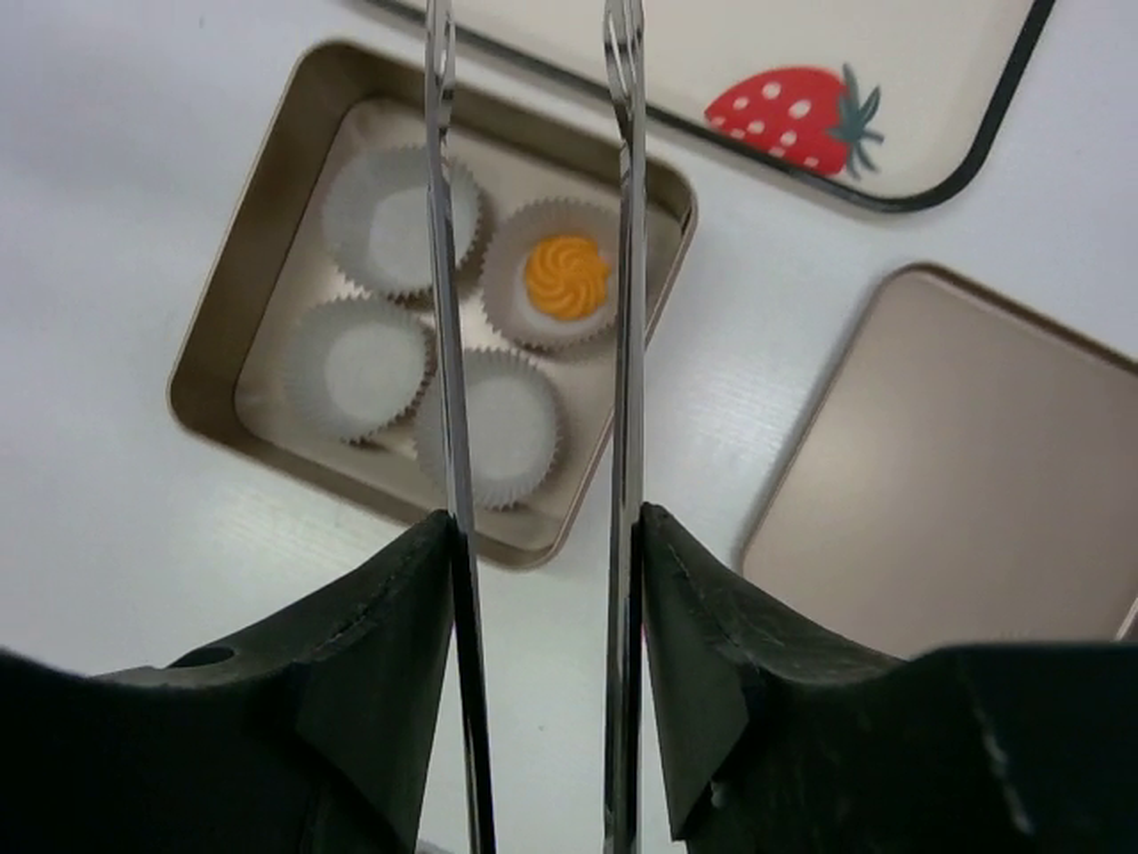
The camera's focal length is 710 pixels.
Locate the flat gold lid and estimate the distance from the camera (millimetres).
(x=961, y=463), 336 millimetres
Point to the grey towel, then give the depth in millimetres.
I can't tell, because I don't see any grey towel.
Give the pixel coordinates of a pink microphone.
There isn't a pink microphone in this view.
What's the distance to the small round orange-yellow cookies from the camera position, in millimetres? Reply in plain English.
It's roughly 332 millimetres from the lens.
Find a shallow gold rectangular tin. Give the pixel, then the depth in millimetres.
(x=228, y=340), 329 millimetres
